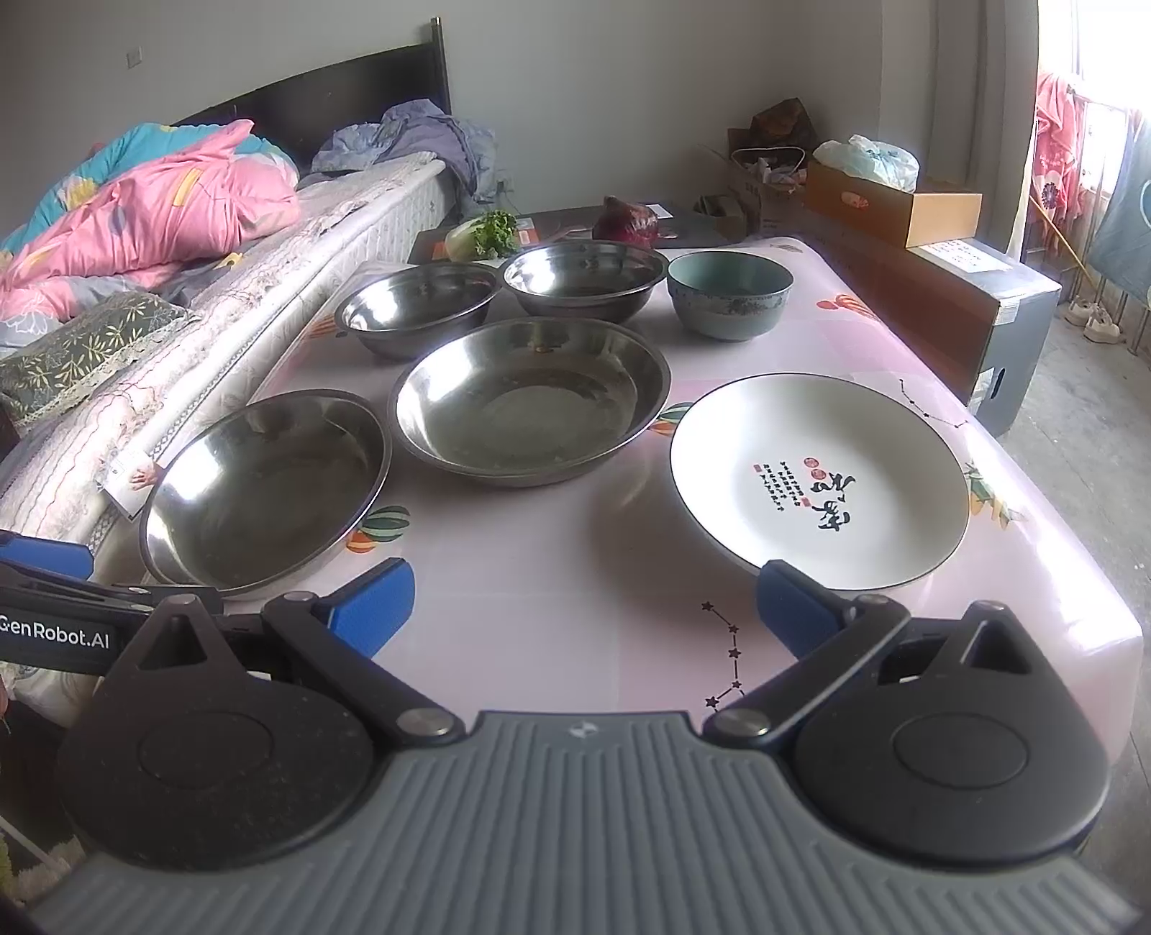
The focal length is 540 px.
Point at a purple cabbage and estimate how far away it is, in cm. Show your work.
Location: (626, 220)
Endpoints: (598, 217), (658, 228)
Span in the image = √((658 - 598)² + (228 - 217)²) = 61 px
Physical span ≈ 8.9 cm
Depth = focal length · physical span / span in the image = 540 · 8.9 / 61 = 78.8 cm
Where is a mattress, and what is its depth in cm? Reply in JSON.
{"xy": [216, 317], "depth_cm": 52.4}
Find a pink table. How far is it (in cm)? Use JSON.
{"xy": [576, 562], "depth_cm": 29.3}
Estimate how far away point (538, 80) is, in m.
1.644
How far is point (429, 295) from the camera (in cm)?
53.0
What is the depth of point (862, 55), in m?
1.130
